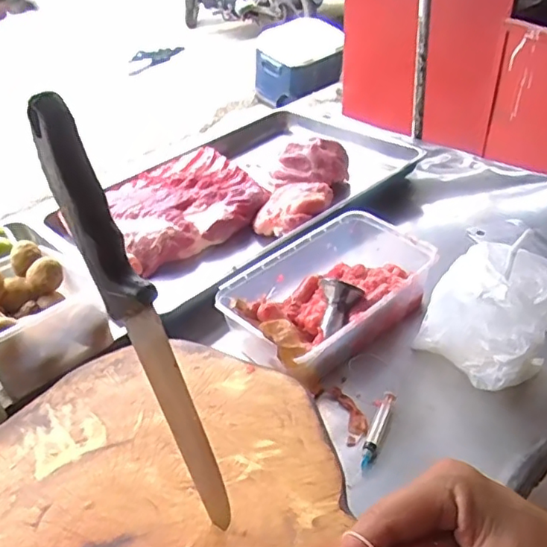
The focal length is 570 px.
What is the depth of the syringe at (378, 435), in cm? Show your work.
Opposite edges: (391, 392), (362, 470)
True span parallel to the image plane ≈ 8.5 cm
Span in pixels = √((391 - 362)² + (470 - 392)²) = 83 px
Depth = focal length × true span / span in pixels = 570 × 8.5 / 83 = 58.4 cm
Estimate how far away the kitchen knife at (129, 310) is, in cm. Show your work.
Opposite edges: (36, 95), (231, 516)
True span parallel to the image plane ≈ 29.3 cm
Span in pixels = √((231 - 36)² + (516 - 95)²) = 464 px
Depth = focal length × true span / span in pixels = 570 × 29.3 / 464 = 36.0 cm
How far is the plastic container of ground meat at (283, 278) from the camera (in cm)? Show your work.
Opposite edges: (244, 354), (429, 243)
True span parallel to the image plane ≈ 26.9 cm
Span in pixels = √((429 - 244)² + (354 - 243)²) = 216 px
Depth = focal length × true span / span in pixels = 570 × 26.9 / 216 = 71.0 cm
